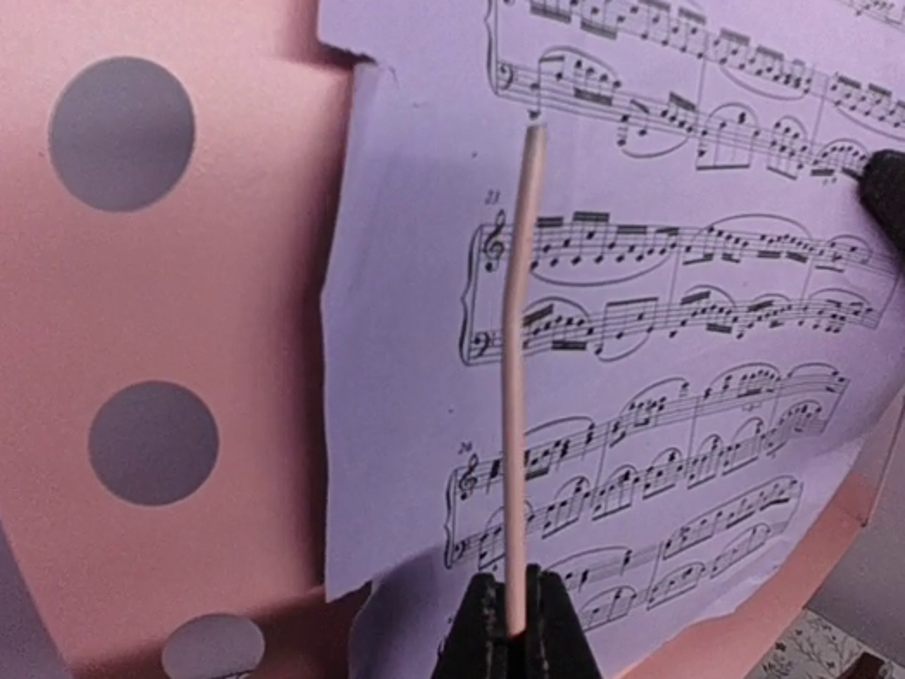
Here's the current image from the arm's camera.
I need to center on the page near column 717, row 50. Shift left or right?
Answer: In this image, the page near column 717, row 50 sits on the gripper's right.
As the gripper's camera sees it, which way, up or down, to aim at the page near column 717, row 50?
Answer: To point straight at the page near column 717, row 50, the robot's hand shifts in its camera picture up.
Along the line the hand is pointing, how far ahead of the fingertips does the page near column 717, row 50 lie, in cm? Roughly is fine.
Answer: Projected onto the approach axis, the distance from the fingertips to the page near column 717, row 50 comes to 7 cm.
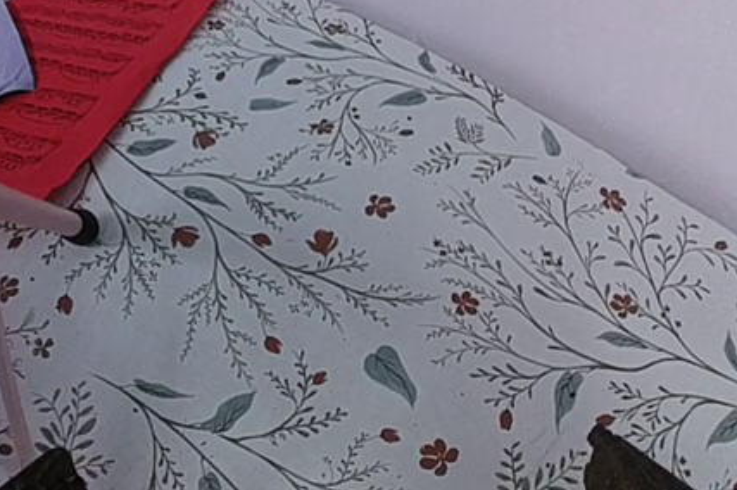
I need to center on the red sheet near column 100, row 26. Shift left or right?
Answer: In this image, the red sheet sits on the gripper's left.
As the gripper's camera sees it, which way, up or down, to aim at the red sheet?
Answer: To point straight at the red sheet, the robot's hand shifts in its camera picture up.
Along the line the hand is pointing, how far ahead of the fingertips does the red sheet lie, in cm? Roughly is fine.
Answer: Projected onto the approach axis, the distance from the fingertips to the red sheet comes to 39 cm.
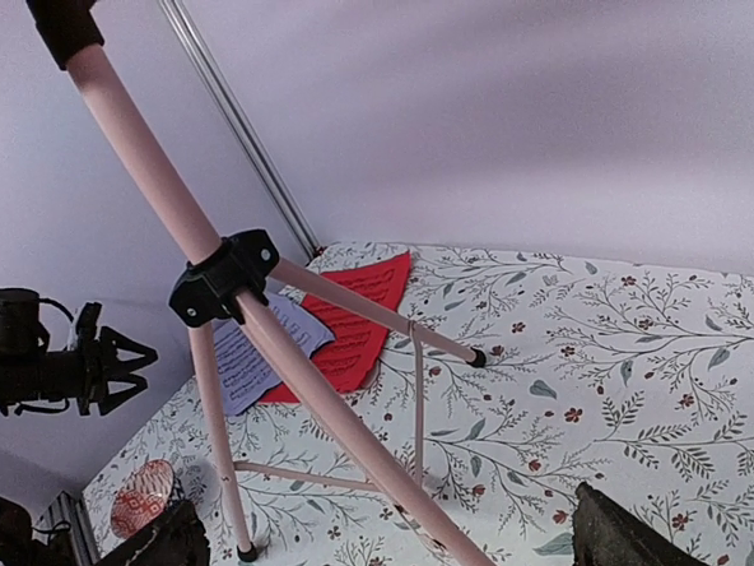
I need to center on the pink tripod music stand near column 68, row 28. Shift left or right?
Answer: In this image, the pink tripod music stand sits on the gripper's left.
As the gripper's camera sees it, which way, up or down, to aim at the pink tripod music stand?
Answer: To point straight at the pink tripod music stand, the robot's hand shifts in its camera picture up.
Along the line the hand is pointing, how far ahead of the fingertips does the tripod leg near column 200, row 337 lie, in cm? Roughly is fine.
Answer: Projected onto the approach axis, the distance from the fingertips to the tripod leg near column 200, row 337 comes to 12 cm.
